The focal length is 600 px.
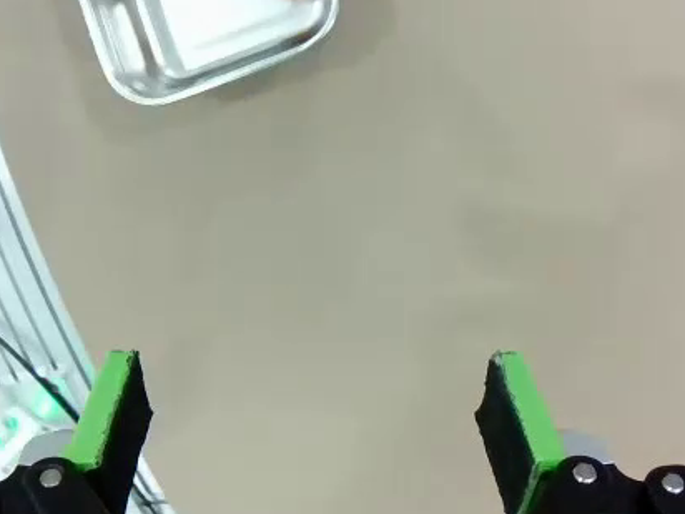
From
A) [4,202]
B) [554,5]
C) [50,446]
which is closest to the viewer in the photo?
[50,446]

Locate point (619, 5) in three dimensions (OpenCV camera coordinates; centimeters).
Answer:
(16.8, -14.8, 31.3)

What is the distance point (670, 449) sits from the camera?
1.358 ft

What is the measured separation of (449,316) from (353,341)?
0.064 meters

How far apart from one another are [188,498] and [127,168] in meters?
0.259

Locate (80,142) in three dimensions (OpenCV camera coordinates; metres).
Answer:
(-0.166, -0.071, 0.352)

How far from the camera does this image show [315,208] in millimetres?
360

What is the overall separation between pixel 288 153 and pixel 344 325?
0.115 meters

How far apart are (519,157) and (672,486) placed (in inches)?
11.03

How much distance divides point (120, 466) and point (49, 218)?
0.306 m

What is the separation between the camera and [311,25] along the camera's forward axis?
0.311 meters

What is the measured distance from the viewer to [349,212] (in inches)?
14.17

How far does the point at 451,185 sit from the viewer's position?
1.159ft

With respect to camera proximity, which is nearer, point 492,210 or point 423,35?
point 423,35

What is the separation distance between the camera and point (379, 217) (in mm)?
360

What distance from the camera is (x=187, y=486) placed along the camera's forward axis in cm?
43.5

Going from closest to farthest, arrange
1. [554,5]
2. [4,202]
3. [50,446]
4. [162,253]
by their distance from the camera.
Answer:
1. [50,446]
2. [554,5]
3. [162,253]
4. [4,202]

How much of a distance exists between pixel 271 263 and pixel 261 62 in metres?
0.131

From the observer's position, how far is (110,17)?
0.296 meters

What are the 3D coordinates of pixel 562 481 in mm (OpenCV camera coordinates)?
(37, 39, 93)

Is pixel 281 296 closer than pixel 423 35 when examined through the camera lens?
No

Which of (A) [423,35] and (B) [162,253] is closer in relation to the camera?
(A) [423,35]

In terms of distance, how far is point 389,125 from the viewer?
0.343 m
